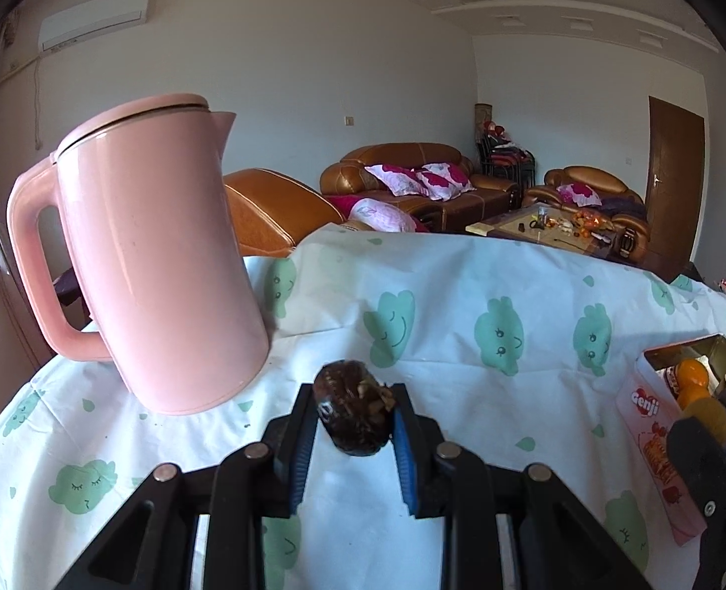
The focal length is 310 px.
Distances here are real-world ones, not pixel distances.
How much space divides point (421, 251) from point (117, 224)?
9.28 inches

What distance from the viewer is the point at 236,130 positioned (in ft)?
6.107

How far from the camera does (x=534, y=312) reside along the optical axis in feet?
0.761

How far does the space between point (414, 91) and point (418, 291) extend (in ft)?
11.600

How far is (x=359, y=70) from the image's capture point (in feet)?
7.651

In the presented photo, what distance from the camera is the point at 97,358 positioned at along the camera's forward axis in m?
0.173

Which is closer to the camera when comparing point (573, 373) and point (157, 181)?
point (157, 181)

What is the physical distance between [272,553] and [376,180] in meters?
2.433

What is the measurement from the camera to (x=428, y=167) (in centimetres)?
273.8

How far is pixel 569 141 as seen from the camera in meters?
3.007

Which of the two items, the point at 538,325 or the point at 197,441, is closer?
the point at 197,441

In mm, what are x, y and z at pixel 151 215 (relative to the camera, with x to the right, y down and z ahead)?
(-119, -48, 139)

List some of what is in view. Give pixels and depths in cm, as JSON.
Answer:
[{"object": "pink kettle", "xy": [161, 254], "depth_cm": 15.1}, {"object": "dark brown wrinkled fruit", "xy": [352, 407], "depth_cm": 9.5}]

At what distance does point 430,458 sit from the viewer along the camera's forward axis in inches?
2.90

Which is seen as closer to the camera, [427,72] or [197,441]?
[197,441]

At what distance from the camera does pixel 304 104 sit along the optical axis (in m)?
2.138

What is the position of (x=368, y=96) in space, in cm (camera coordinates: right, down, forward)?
(7.0, -193.0, 251.4)

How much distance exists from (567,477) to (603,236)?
2.073 metres
